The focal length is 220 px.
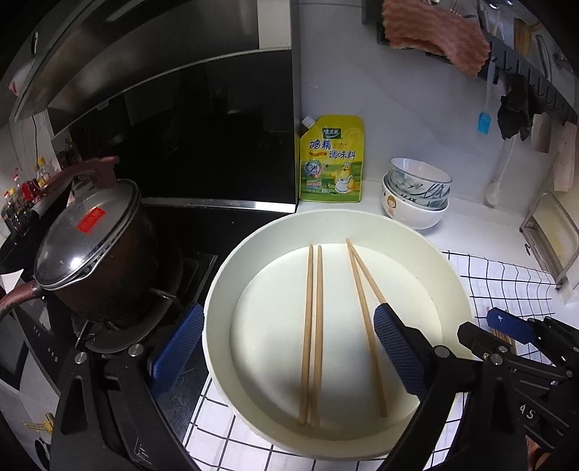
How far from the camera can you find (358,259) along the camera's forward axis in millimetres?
301

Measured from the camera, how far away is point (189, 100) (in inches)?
11.69

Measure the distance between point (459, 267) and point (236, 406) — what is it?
0.382m

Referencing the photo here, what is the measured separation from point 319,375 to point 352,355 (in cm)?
4.3

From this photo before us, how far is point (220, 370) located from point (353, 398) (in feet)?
0.434

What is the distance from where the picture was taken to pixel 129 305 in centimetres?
21.1

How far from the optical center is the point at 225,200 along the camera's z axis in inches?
17.51

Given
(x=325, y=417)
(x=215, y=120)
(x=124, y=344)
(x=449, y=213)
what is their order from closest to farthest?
(x=325, y=417), (x=124, y=344), (x=215, y=120), (x=449, y=213)

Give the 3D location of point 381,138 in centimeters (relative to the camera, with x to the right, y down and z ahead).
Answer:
(17.9, -20.3, 36.9)

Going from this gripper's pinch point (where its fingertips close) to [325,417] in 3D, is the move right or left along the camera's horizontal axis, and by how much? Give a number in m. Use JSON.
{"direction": "right", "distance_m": 0.036}

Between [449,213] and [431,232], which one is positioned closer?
[431,232]

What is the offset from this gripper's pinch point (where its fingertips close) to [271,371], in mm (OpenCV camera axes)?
(-18, 98, 72)

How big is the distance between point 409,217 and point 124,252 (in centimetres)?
40.7

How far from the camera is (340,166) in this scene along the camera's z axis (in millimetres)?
404

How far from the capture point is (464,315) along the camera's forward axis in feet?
0.595

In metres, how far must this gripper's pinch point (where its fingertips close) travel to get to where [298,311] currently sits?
0.131

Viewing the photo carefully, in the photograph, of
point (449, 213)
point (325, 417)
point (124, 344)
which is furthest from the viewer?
point (449, 213)

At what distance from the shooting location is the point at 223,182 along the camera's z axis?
415 millimetres

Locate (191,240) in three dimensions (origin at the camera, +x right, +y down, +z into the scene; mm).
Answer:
(-178, -5, 378)

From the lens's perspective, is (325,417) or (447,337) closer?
(325,417)

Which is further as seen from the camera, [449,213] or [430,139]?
[449,213]

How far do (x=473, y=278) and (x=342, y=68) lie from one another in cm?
43.4

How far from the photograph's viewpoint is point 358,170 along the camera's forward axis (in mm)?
406

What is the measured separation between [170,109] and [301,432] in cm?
50.6

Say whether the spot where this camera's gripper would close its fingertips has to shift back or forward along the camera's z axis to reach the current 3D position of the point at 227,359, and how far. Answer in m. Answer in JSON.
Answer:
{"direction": "forward", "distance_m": 0.068}

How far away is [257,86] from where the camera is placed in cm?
27.3

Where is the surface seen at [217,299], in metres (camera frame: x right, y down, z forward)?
(-0.074, 0.058, 0.215)
